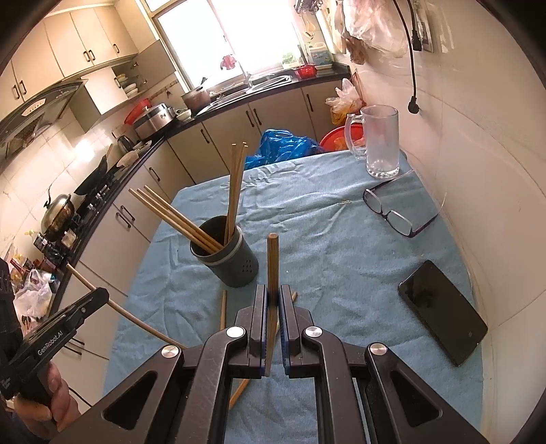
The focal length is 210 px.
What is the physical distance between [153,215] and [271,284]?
4.531ft

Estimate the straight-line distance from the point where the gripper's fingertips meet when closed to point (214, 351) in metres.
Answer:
0.068

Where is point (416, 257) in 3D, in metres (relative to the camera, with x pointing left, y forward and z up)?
(-0.234, 0.273, -0.034)

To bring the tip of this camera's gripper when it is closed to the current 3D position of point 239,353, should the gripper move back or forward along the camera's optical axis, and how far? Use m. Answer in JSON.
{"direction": "back", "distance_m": 0.060}

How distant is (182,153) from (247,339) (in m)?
1.742

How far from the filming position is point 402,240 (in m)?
0.301

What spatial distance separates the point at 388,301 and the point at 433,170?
1.555 ft

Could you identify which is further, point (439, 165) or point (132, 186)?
point (132, 186)

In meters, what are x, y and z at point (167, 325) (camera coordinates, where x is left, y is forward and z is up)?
(0.197, 0.342, -0.174)

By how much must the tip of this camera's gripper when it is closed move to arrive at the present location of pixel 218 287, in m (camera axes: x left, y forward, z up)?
(0.094, 0.239, -0.057)

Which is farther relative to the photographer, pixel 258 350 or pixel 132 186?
pixel 132 186

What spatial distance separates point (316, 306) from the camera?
0.948 feet

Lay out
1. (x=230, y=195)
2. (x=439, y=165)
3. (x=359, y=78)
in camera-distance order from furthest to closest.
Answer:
(x=359, y=78) → (x=439, y=165) → (x=230, y=195)

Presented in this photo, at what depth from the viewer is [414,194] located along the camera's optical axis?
1.134ft

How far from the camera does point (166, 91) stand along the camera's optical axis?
1.482m

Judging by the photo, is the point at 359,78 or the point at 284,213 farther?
the point at 359,78

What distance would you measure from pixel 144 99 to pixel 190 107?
51.3 cm

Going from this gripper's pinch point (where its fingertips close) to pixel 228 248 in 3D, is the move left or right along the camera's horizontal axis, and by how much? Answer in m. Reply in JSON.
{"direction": "left", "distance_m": 0.058}

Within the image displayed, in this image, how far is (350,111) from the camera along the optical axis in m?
0.939

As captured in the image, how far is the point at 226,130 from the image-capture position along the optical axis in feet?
4.439

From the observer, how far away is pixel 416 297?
23.2 cm

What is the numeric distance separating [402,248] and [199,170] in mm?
1677

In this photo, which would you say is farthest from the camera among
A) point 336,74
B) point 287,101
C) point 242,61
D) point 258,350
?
point 242,61

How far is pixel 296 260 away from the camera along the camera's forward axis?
0.351m

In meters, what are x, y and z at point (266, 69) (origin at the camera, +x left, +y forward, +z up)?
(0.023, 1.427, 1.470)

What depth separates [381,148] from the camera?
361 mm

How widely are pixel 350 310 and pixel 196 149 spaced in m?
1.598
